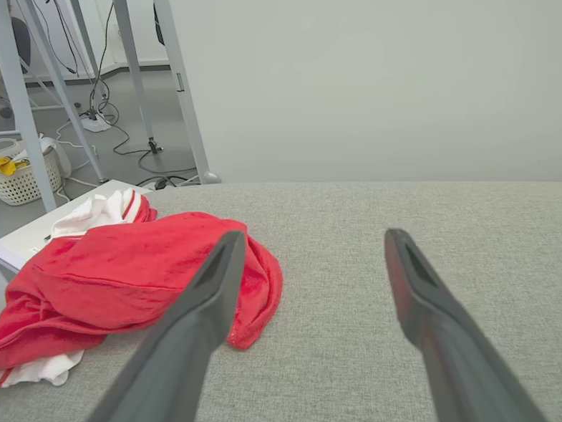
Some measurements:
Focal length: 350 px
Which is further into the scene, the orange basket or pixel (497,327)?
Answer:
I can't see the orange basket here.
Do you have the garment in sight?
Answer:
yes
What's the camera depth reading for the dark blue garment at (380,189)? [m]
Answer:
The camera can't see the dark blue garment from here.
